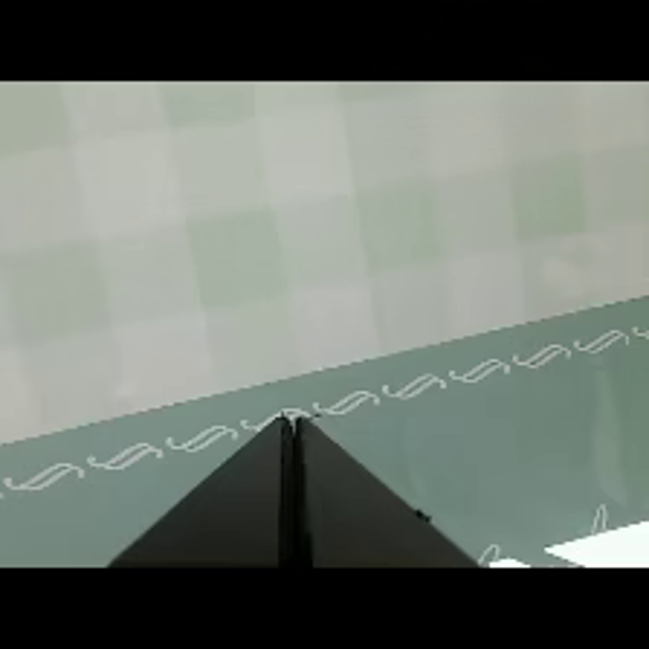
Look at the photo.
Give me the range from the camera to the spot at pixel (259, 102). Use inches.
12.1 inches.

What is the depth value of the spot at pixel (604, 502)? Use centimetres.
37.6 centimetres.

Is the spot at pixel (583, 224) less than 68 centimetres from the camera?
Yes.

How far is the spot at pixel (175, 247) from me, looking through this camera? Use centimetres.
30.7 centimetres.

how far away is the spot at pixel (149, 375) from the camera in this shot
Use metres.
0.311 metres.

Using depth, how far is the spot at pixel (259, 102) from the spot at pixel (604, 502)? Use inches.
10.8 inches.

